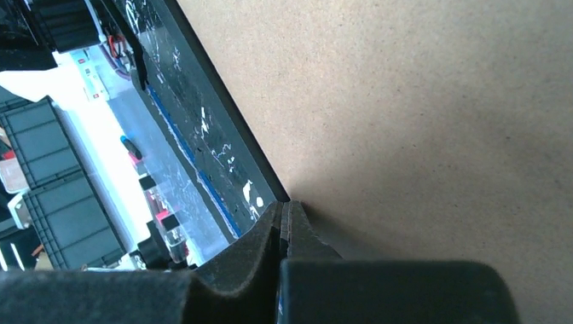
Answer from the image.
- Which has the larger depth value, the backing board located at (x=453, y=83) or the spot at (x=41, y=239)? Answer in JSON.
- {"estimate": "spot at (x=41, y=239)"}
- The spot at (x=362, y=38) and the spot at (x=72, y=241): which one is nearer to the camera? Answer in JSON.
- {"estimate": "spot at (x=362, y=38)"}
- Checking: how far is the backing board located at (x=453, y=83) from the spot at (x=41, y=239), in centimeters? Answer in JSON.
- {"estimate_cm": 253.0}
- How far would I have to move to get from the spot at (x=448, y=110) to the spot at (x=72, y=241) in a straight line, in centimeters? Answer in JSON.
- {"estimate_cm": 244.7}
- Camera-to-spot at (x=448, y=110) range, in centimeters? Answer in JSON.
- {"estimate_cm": 7.2}
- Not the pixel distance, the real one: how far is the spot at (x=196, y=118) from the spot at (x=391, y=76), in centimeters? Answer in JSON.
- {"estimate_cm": 23.9}
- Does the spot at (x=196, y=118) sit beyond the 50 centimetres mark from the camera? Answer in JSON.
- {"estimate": false}
